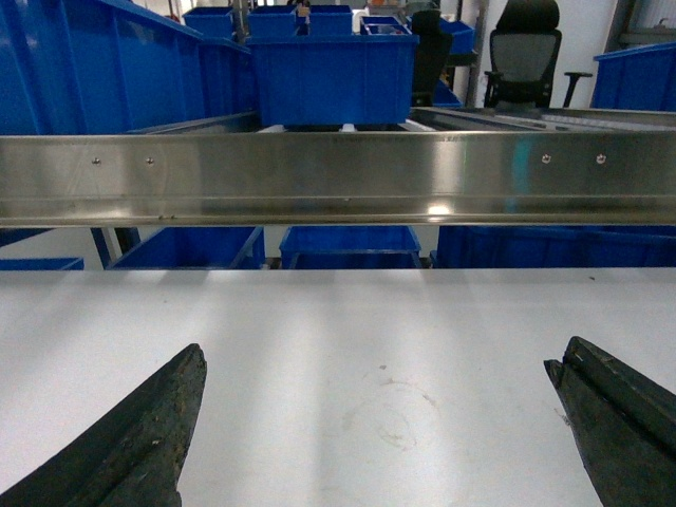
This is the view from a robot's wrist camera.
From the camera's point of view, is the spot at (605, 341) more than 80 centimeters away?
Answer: No.
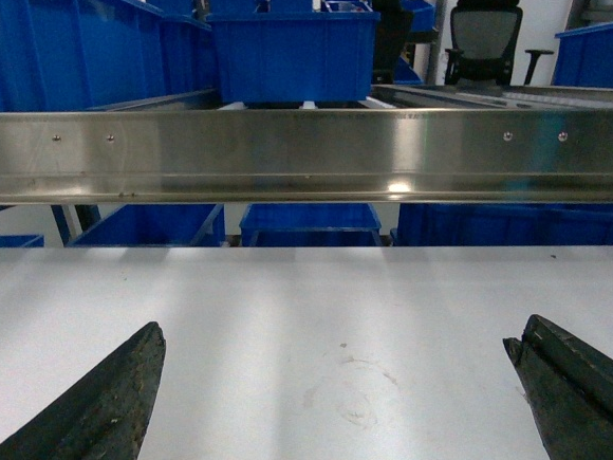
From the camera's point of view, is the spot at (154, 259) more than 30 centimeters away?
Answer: Yes.
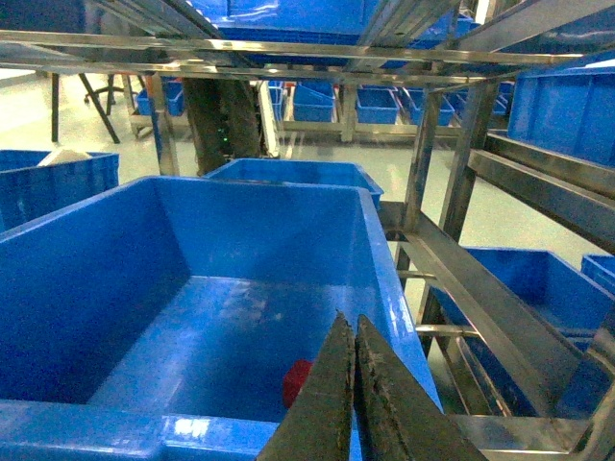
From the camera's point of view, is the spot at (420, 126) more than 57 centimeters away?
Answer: Yes.
